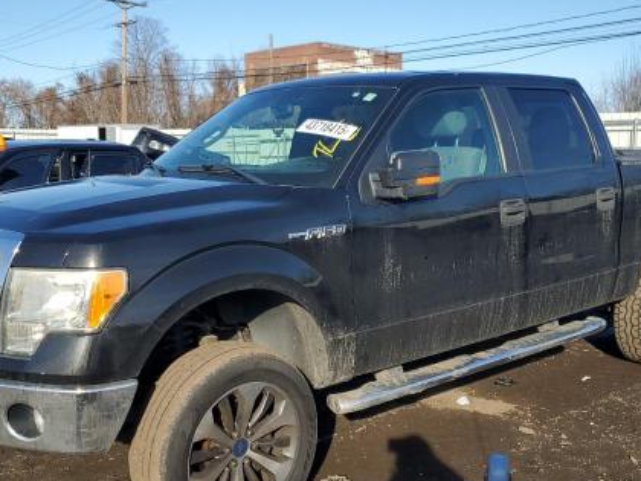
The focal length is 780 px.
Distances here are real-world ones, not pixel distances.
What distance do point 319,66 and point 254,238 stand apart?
52.4 metres

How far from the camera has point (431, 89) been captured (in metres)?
4.27

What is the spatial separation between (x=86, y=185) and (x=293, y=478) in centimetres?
175

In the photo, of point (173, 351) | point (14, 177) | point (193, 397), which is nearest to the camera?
point (193, 397)

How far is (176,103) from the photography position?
57.3 m

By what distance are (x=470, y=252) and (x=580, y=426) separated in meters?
1.46

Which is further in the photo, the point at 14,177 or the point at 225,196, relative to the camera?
the point at 14,177

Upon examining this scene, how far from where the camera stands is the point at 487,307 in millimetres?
4361

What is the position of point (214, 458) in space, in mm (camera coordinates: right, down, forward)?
(-446, 918, 3239)

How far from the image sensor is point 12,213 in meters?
3.28

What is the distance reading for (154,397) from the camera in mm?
3153

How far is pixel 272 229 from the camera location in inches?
133

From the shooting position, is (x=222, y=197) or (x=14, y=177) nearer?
(x=222, y=197)

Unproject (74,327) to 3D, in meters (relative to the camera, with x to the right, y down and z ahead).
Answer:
(-0.93, 0.33, 2.89)

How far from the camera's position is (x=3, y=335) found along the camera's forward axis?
117 inches

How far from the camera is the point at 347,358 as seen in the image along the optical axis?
373cm

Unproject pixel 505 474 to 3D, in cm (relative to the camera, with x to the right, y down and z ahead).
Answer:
(52, 66, 219)

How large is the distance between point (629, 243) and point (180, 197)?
11.0ft

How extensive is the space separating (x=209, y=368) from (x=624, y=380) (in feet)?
12.2

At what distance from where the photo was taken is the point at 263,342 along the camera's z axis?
3710 mm

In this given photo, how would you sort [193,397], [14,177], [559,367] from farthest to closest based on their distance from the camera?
[14,177]
[559,367]
[193,397]

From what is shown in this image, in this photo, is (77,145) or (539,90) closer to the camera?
(539,90)

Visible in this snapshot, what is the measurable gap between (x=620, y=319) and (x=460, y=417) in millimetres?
1689
